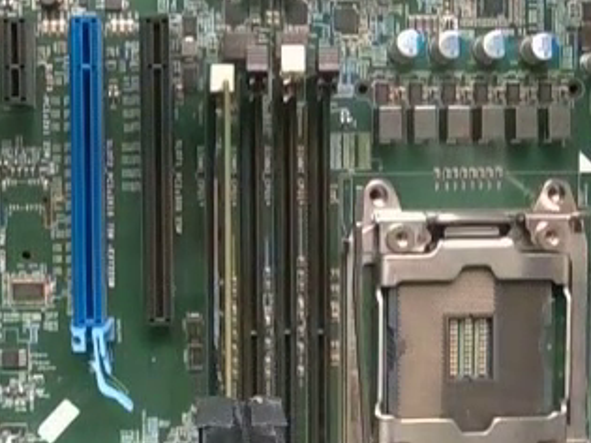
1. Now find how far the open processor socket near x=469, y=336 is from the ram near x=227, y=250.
Around 3.2 in
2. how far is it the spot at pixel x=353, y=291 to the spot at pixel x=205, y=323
Around 1.8 in
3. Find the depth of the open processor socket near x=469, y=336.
Around 9.5 in
